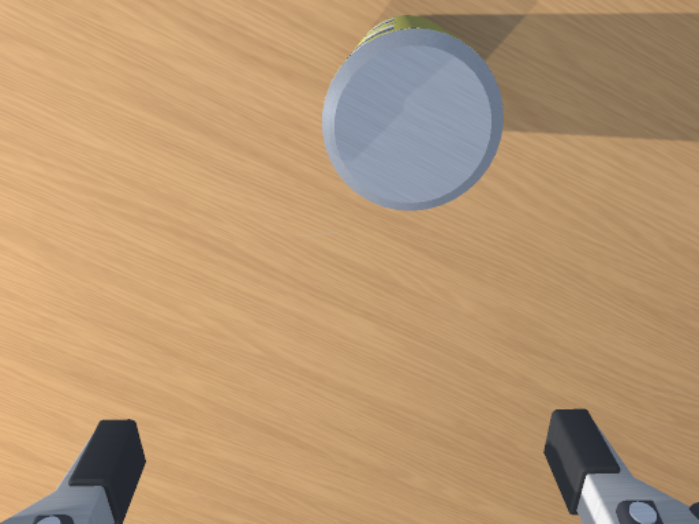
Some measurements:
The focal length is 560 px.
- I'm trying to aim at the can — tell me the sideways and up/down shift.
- 2.0 cm right and 5.9 cm up.
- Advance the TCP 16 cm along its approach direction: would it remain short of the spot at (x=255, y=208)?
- Yes.
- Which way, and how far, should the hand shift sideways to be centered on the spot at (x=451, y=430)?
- 7.3 cm right.
